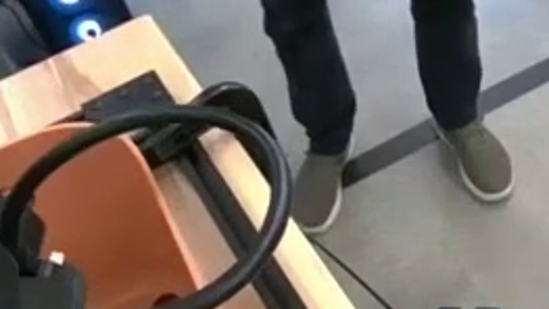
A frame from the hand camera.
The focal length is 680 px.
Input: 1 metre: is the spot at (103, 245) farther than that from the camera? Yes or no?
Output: No
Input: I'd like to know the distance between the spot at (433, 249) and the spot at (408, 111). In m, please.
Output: 0.44 metres
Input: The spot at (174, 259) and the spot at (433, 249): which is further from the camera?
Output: The spot at (433, 249)
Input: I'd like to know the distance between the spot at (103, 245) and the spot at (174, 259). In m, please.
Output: 0.04 metres
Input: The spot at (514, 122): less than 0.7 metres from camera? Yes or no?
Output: No
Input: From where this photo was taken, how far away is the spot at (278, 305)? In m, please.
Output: 0.39 metres
